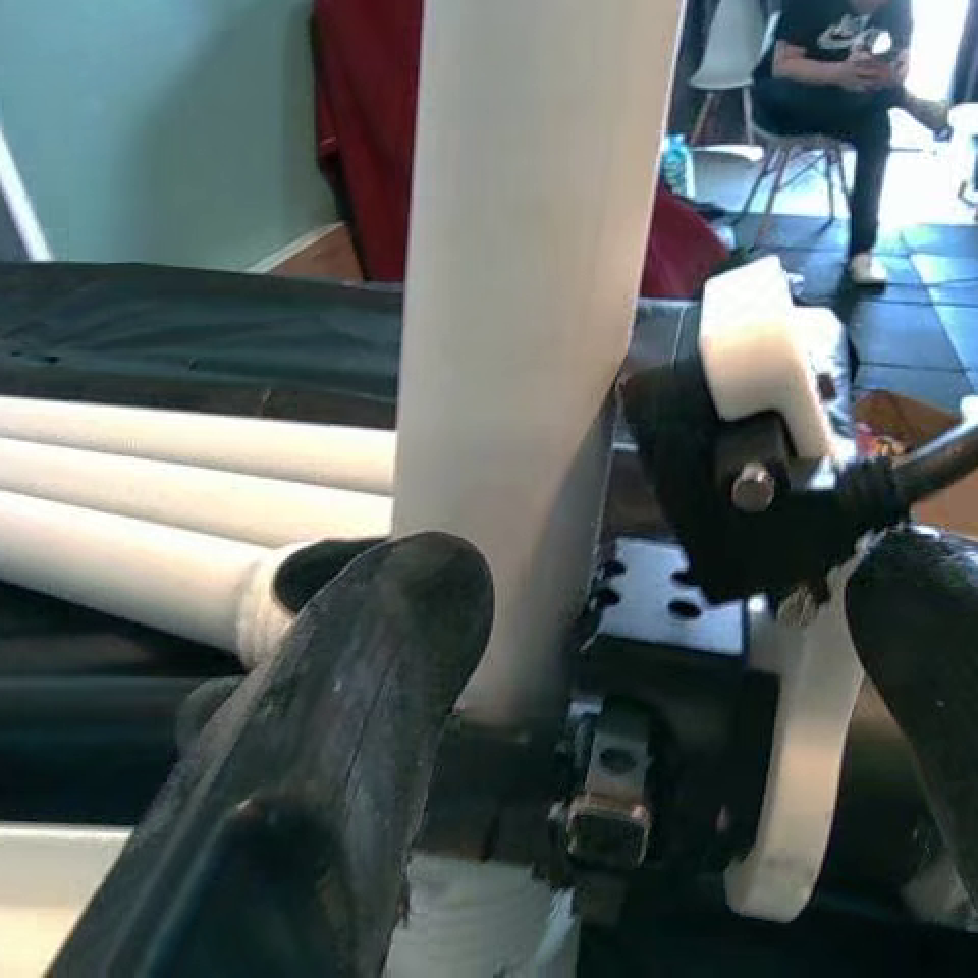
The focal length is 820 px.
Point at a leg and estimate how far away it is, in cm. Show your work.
Pixel: (530, 308)
Endpoints: (403, 348), (618, 362)
Size in pixels = √((618 - 403)² + (362 - 348)²) = 215 px
Physical size ≈ 3.4 cm
Depth = focal length × physical size / size in pixels = 820 × 3.4 / 215 = 13.0 cm
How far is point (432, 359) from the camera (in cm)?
12.7
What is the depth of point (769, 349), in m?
0.109
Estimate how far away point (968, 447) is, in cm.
11.4
